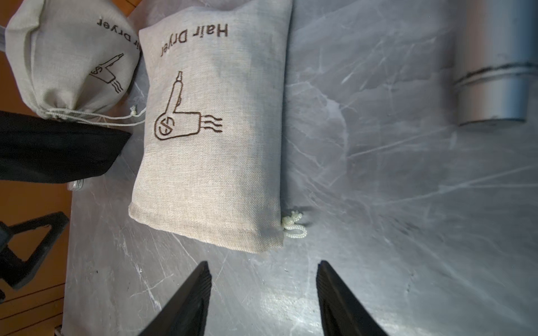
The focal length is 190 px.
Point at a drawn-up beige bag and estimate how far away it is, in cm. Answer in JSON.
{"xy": [206, 193], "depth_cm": 16.0}
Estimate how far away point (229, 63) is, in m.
0.172
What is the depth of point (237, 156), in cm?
15.9
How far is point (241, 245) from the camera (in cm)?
15.1
